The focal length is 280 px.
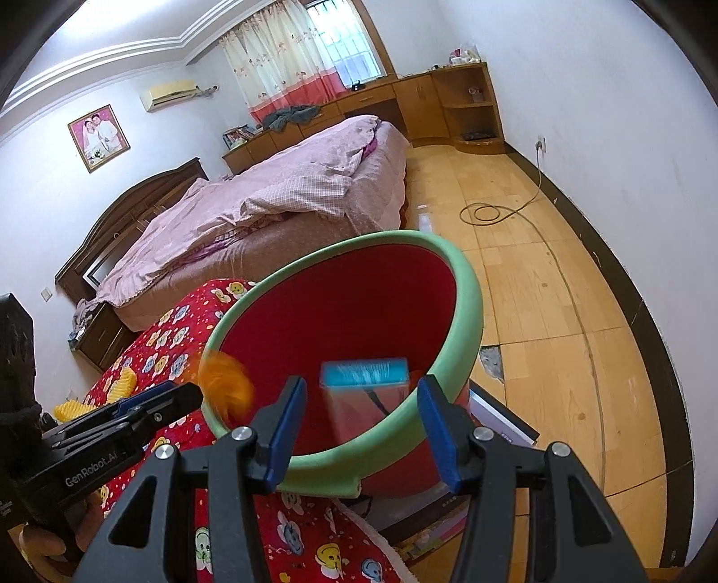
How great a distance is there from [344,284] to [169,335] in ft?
0.924

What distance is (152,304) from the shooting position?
1173 mm

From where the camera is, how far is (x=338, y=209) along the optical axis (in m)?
0.712

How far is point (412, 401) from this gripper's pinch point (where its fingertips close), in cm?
2.5

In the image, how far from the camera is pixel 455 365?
0.438 feet

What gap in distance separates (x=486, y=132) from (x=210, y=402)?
8.648 ft

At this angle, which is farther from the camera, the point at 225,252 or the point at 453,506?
the point at 225,252

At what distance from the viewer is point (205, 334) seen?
0.990 ft

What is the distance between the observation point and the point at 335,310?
330 millimetres

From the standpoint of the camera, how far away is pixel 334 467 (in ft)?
0.414

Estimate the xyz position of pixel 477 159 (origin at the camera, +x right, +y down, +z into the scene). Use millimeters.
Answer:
(933, -1211, 1806)

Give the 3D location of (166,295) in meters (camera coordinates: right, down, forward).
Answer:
(-0.929, -0.077, 1.088)

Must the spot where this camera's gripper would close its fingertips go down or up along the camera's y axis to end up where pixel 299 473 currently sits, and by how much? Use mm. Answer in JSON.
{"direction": "down", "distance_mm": 53}

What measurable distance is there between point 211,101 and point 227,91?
11.66 inches

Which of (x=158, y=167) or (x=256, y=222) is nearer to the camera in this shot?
(x=256, y=222)

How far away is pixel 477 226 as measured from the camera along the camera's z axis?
119.9 centimetres

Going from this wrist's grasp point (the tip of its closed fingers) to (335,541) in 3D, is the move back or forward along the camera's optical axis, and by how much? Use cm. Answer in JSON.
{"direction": "forward", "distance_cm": 4.2}

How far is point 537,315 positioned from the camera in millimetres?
760

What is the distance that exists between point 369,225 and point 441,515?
2.321 feet

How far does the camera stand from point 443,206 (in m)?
1.436

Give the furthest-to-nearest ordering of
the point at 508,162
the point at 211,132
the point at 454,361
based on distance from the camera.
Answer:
the point at 211,132
the point at 508,162
the point at 454,361

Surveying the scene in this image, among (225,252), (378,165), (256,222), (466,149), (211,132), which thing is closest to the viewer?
(256,222)

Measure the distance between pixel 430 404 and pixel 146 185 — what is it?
3.003 metres

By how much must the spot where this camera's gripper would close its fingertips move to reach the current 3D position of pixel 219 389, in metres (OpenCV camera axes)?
(-0.114, 0.026, 0.065)

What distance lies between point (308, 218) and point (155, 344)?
52.9 centimetres

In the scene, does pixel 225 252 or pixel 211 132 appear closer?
pixel 225 252

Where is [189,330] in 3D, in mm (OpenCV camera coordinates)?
(-233, 25, 325)
